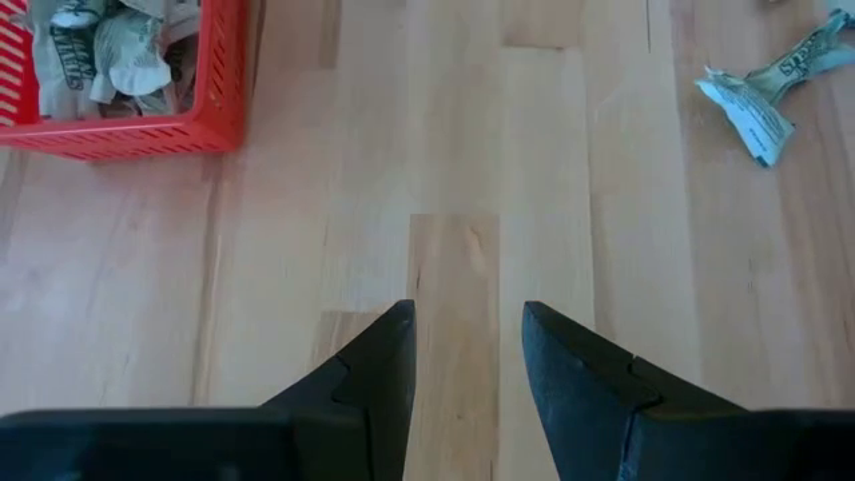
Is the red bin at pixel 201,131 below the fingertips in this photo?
No.
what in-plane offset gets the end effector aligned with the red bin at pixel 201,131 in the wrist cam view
4.2 inches left; 1.5 inches up.
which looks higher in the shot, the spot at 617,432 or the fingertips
The fingertips.
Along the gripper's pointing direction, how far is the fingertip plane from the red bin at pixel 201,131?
3.6 inches.
